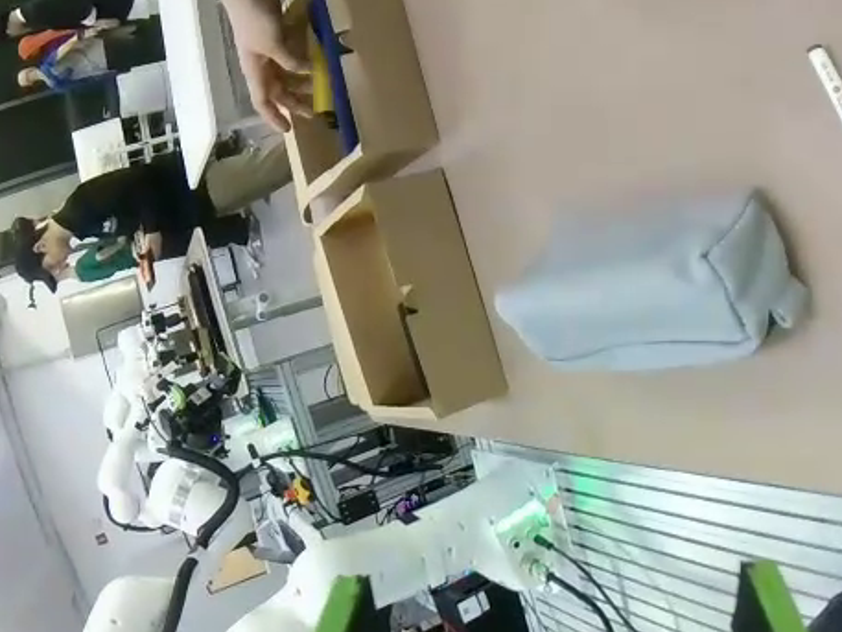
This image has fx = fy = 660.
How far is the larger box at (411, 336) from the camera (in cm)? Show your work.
Real span ≈ 23.5 cm
Endpoints: (368, 185), (435, 419)
Apparent span = √((435 − 368)² + (419 − 185)²) = 243 px
Depth = focal length × real span / apparent span = 660 × 23.5 / 243 = 63.8 cm
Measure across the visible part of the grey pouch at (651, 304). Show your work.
Real span ≈ 10.7 cm
Endpoints: (640, 211), (659, 366)
Apparent span = √((659 − 640)² + (366 − 211)²) = 156 px
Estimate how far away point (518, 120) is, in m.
0.521
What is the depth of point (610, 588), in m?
0.907
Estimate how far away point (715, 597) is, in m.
0.729
